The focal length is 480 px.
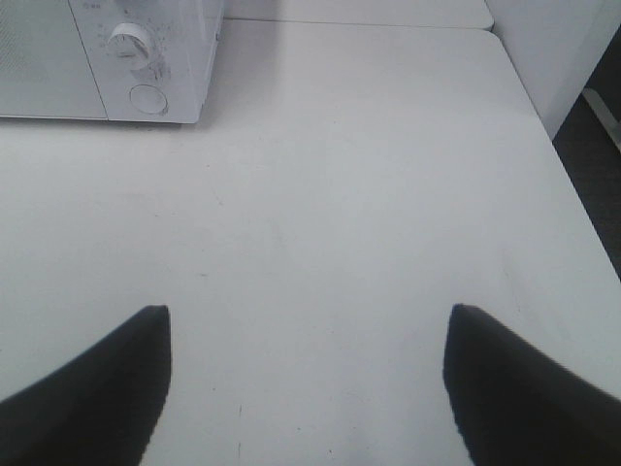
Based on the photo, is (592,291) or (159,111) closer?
(592,291)

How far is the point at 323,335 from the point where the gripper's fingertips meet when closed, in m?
0.271

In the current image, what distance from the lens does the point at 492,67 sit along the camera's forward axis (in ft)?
2.115

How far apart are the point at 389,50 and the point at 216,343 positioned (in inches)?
18.10

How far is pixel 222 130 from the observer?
53.3cm

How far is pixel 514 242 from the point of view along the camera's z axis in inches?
17.89

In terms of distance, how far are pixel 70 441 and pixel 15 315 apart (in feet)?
1.223

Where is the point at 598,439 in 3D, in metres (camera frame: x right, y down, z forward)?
(0.039, 0.030, 0.066)

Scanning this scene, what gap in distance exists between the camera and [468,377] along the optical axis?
10.8 centimetres

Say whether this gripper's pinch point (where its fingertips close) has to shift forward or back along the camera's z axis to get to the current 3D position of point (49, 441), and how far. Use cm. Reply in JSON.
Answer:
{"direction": "back", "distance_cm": 5.6}

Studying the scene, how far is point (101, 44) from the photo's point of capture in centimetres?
44.1

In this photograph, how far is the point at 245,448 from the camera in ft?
1.082

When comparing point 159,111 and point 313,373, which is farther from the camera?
point 159,111

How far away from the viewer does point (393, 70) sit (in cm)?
62.7

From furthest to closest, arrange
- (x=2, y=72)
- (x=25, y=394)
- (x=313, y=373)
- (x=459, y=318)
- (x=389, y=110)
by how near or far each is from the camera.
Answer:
(x=389, y=110), (x=2, y=72), (x=313, y=373), (x=459, y=318), (x=25, y=394)

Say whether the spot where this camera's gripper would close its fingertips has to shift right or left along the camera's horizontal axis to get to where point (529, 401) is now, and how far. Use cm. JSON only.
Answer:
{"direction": "right", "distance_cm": 3.7}

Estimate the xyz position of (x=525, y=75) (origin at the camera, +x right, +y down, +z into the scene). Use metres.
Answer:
(0.273, -0.177, 0.620)

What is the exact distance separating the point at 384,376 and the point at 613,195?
1464 mm

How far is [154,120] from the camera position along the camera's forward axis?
0.509m

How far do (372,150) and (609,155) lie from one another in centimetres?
145.8

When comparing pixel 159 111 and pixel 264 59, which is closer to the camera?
pixel 159 111

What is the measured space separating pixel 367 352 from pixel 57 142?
0.381 metres

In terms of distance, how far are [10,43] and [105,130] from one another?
117mm

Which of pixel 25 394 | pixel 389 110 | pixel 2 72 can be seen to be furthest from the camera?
pixel 389 110

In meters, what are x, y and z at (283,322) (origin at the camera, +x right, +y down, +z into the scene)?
(-0.021, 0.087, 0.389)

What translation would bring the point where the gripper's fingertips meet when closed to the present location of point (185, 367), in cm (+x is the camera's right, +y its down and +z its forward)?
(-9.3, 8.3, 24.2)

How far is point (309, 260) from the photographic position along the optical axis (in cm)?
42.8
